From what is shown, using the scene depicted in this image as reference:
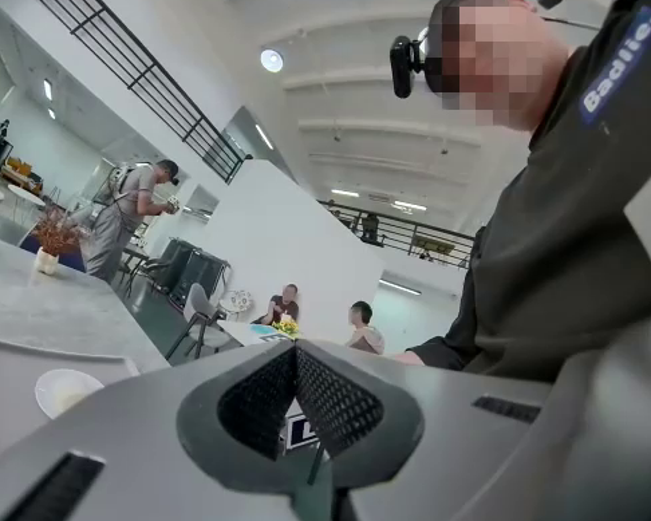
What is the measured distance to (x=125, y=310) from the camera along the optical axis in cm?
58.3

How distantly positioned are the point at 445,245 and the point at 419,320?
1.814m

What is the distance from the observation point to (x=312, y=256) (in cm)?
312.4

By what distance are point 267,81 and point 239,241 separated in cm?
433.3

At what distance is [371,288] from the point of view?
2.834m

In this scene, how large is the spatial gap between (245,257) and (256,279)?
0.467m

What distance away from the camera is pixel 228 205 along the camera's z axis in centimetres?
383.6

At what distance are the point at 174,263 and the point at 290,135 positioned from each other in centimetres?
485.6

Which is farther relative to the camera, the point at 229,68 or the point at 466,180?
the point at 466,180

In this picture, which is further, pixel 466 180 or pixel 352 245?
pixel 466 180

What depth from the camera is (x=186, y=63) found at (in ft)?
7.413

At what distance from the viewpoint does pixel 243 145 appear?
4540mm

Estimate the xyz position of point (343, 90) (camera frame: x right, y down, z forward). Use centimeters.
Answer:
(58.6, -406.6, 394.4)

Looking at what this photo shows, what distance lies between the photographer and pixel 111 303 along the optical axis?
0.544 meters

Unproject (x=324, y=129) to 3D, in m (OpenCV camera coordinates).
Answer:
(0.083, -3.773, 5.148)

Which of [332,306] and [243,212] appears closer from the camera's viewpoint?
[332,306]

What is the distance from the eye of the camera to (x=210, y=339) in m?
1.436
